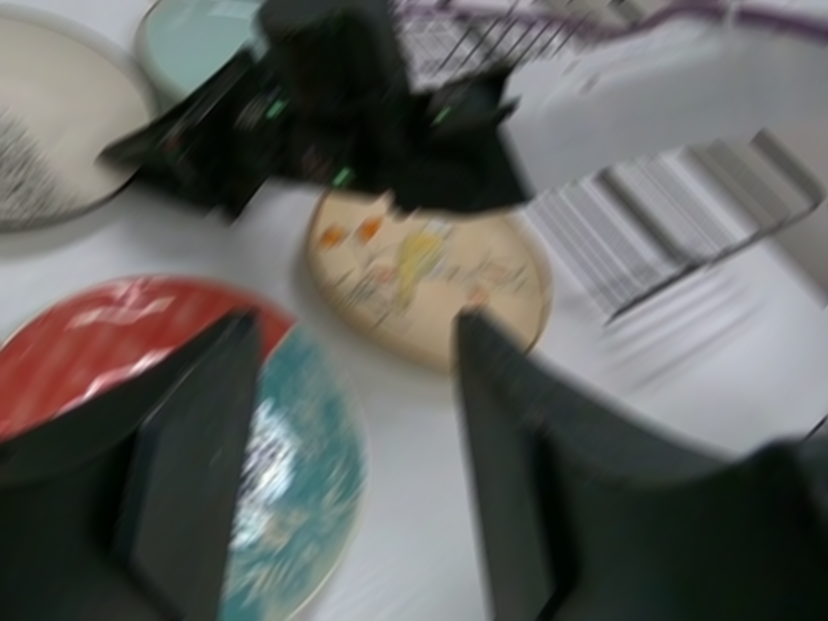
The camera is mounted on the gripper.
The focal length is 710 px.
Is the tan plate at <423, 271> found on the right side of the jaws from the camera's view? Yes.
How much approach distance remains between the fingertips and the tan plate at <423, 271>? Approximately 24.5 centimetres.
